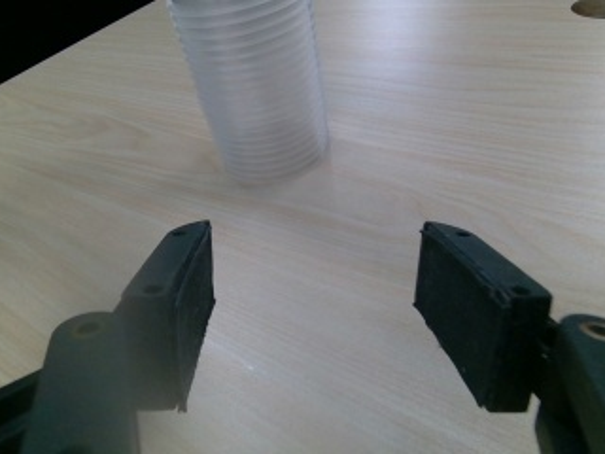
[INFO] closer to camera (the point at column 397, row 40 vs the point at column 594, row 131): the point at column 594, row 131
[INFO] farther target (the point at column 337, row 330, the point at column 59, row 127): the point at column 59, row 127
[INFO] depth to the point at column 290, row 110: 21 centimeters
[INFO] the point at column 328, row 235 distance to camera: 20 centimeters
